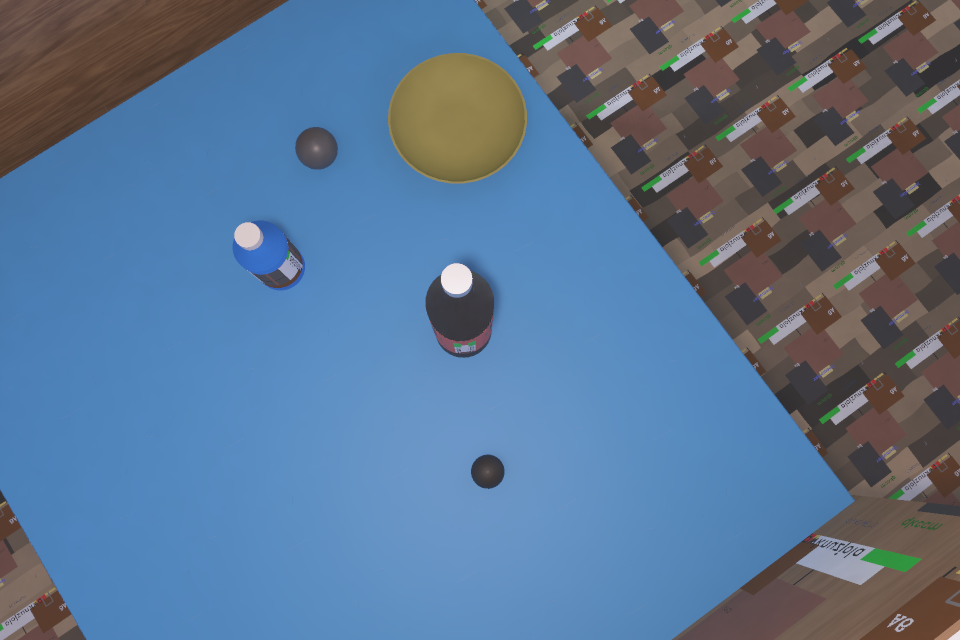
Prompt: Do you know how wide the bowl is in cm? Round it. Return JSON.
Response: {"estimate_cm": 19}

Prompt: Let me check the distance from the bowl at (457, 118) to the ball at (487, 471). In cm, please. Round it. Return JSON.
Response: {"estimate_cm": 49}

